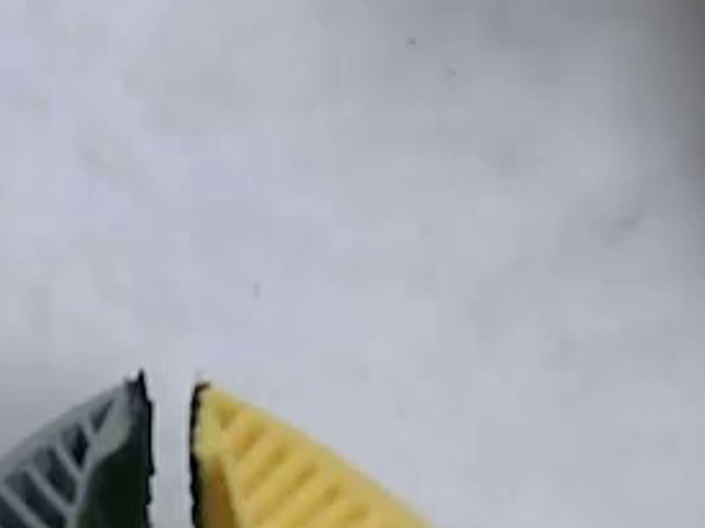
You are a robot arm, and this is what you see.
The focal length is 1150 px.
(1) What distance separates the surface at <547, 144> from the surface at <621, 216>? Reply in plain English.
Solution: The vector from the surface at <547, 144> to the surface at <621, 216> has a length of 0.6 in.
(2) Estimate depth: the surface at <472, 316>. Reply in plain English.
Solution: The range from the camera to the surface at <472, 316> is 6.5 in.
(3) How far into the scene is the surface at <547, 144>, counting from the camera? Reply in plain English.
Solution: From the look of it, the surface at <547, 144> is 6.6 in from the camera.
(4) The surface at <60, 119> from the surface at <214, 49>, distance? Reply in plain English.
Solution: A straight line from the surface at <60, 119> to the surface at <214, 49> would be 1.1 in long.
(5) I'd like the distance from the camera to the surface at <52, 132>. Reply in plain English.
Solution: From the look of it, the surface at <52, 132> is 7.3 in from the camera.
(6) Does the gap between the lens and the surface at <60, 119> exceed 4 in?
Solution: Yes
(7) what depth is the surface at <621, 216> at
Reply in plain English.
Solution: The picture puts the surface at <621, 216> at a depth of 6.5 in.
